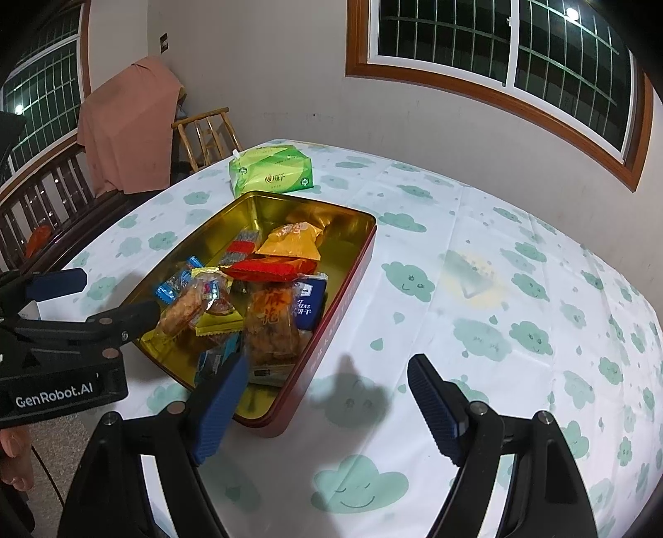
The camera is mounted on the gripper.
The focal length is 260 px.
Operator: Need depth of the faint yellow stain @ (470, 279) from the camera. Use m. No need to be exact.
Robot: 0.28
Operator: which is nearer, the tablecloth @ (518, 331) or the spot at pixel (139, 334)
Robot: spot at pixel (139, 334)
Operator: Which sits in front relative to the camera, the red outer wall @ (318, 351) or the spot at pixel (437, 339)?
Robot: red outer wall @ (318, 351)
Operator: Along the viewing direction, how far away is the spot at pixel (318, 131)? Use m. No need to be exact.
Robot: 1.22
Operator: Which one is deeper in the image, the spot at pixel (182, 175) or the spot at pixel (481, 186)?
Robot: spot at pixel (182, 175)
